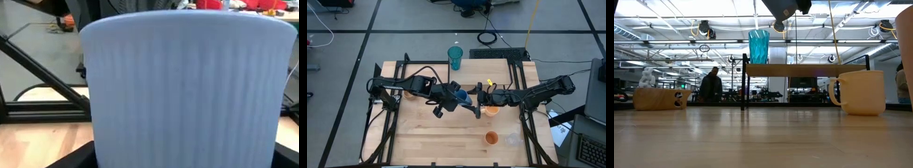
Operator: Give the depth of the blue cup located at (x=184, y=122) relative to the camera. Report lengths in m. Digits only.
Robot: 0.066
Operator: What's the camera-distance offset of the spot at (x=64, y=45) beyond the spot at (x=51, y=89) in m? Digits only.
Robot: 2.997
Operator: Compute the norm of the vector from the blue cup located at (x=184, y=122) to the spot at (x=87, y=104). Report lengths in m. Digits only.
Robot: 0.552
